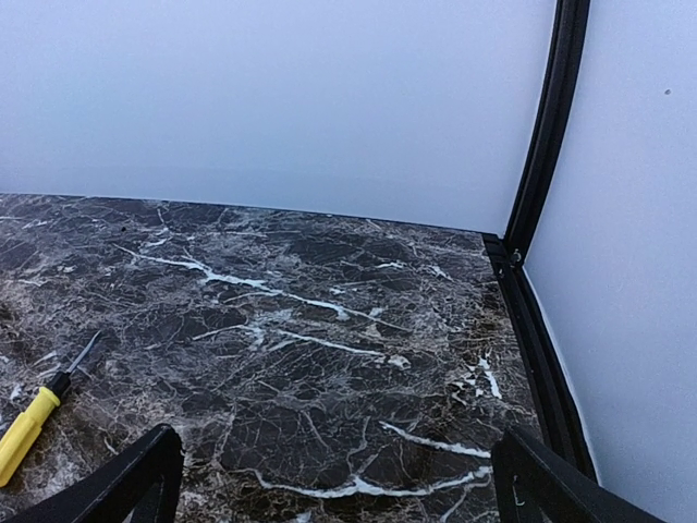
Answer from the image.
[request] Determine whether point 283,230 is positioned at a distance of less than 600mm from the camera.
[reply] Yes
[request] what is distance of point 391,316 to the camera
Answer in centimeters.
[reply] The camera is 31.0cm from point 391,316.
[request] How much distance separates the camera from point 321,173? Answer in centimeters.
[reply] Looks like 45.9cm.
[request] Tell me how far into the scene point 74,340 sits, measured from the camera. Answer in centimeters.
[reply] Estimated at 25.5cm.
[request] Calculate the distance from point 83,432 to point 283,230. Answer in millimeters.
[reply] Approximately 291mm.
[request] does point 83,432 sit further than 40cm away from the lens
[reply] No
